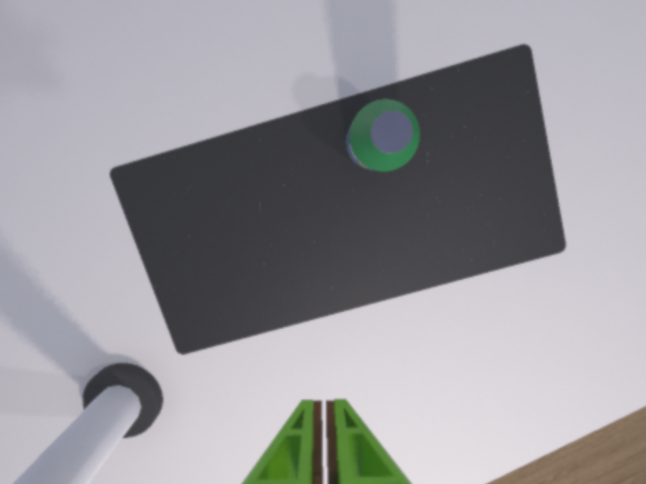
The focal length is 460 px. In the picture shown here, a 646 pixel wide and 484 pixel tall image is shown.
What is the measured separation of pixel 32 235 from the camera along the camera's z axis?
0.525 meters

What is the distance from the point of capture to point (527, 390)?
0.545 metres

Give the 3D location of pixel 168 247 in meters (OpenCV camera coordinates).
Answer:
(-0.175, 0.007, 0.524)

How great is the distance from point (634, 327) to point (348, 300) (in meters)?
0.336

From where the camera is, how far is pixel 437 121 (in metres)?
0.496

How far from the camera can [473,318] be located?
53.2cm

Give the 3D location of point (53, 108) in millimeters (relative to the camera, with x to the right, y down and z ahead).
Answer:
(-287, -141, 502)

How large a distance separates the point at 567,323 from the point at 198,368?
0.439 meters

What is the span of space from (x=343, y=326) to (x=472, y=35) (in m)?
0.341

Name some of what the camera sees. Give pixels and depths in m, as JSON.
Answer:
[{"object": "bottle", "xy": [384, 136], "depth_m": 0.344}]

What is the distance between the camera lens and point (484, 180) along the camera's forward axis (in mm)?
505

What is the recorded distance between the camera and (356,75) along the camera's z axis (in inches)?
19.31

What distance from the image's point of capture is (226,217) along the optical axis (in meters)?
0.517

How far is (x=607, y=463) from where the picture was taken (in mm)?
1567

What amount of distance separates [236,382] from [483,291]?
1.021 feet
